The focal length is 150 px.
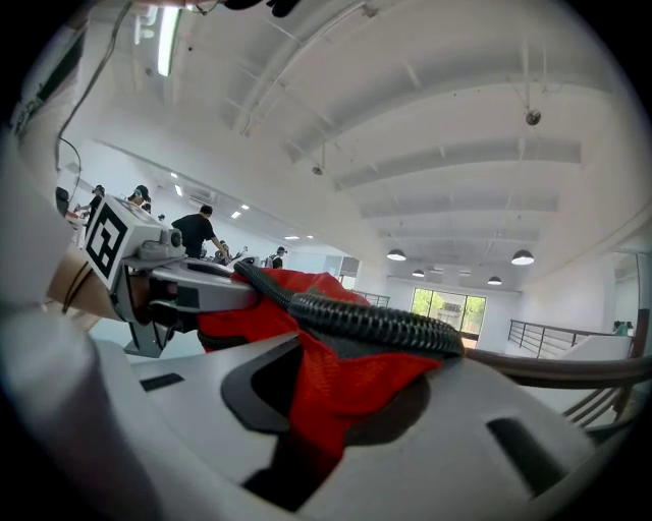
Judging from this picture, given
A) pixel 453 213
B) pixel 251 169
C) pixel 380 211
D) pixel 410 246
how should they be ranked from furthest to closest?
1. pixel 410 246
2. pixel 380 211
3. pixel 453 213
4. pixel 251 169

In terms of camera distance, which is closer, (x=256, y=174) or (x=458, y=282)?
(x=256, y=174)

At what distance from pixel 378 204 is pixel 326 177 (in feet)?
5.844

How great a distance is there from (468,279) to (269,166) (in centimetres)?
759.7

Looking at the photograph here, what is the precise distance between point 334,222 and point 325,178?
131.8 cm

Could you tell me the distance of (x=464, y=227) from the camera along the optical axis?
12.256 ft

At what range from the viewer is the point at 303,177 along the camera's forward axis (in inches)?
141.48

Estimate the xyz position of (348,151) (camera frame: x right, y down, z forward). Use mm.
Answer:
(441, -2224, 2858)

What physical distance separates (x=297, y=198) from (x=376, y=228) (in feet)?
11.049

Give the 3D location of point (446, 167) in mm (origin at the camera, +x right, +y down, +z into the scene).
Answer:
(2276, -1715, 2273)

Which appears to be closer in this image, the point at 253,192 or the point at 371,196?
the point at 253,192

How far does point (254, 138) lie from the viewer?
8.514 ft

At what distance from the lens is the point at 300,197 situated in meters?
3.742

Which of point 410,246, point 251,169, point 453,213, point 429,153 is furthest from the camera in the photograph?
point 410,246

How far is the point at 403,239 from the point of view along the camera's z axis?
554.1 centimetres

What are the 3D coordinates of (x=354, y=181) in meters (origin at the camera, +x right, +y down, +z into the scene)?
(0.679, -1.960, 3.757)

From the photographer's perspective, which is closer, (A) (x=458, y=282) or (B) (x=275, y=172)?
(B) (x=275, y=172)

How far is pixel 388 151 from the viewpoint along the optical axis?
258.8 centimetres

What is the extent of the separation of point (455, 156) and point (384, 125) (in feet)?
4.795

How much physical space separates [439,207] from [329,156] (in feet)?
10.290

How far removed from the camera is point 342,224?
4.866 m

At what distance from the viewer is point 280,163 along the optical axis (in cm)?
314.5

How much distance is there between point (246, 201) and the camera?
2.978 metres
